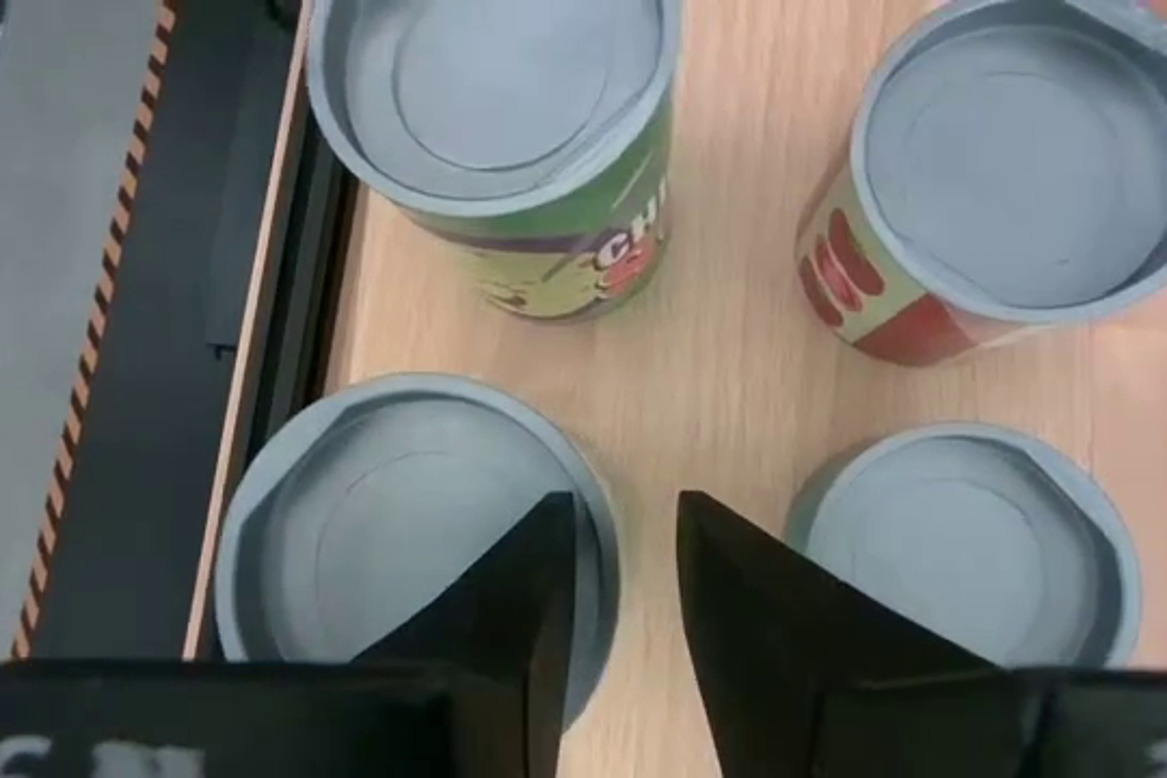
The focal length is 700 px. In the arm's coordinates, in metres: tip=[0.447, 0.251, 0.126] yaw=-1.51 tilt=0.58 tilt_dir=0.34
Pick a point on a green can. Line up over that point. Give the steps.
Green can: at (498, 141)
Spot straight below the gripper: (651, 527)
Gap right in the picture: about -0.018 m
Gap up in the picture: about 0.061 m
Picture right, in the arm's axes = (cos(yaw), sin(yaw)) = (cos(-1.51), sin(-1.51)) = (0.061, -0.998)
Picture up, in the arm's axes = (-sin(yaw), cos(yaw)) = (0.998, 0.061)
Move = gap right * picture right + gap up * picture up = -0.018 * (0.061, -0.998) + 0.061 * (0.998, 0.061) = (0.060, 0.022) m
New position = tip + move = (0.447, 0.251) + (0.060, 0.022) = (0.507, 0.273) m
Distance to move = sqrt(0.060^2 + 0.022^2) = 0.064 m
Lined up before moving (within 0.02 m)? 0.064 >= 0.02, so no
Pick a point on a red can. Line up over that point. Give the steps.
Red can: at (984, 195)
Spot straight below the gripper: (651, 527)
Gap right in the picture: about 0.068 m
Gap up in the picture: about 0.060 m
Picture right, in the arm's axes = (cos(yaw), sin(yaw)) = (cos(-1.51), sin(-1.51)) = (0.061, -0.998)
Picture up, in the arm's axes = (-sin(yaw), cos(yaw)) = (0.998, 0.061)
Move = gap right * picture right + gap up * picture up = 0.068 * (0.061, -0.998) + 0.060 * (0.998, 0.061) = (0.064, -0.064) m
New position = tip + move = (0.447, 0.251) + (0.064, -0.064) = (0.511, 0.187) m
Distance to move = sqrt(0.064^2 + (-0.064)^2) = 0.091 m
Lined up before moving (within 0.02 m)? 0.091 >= 0.02, so no
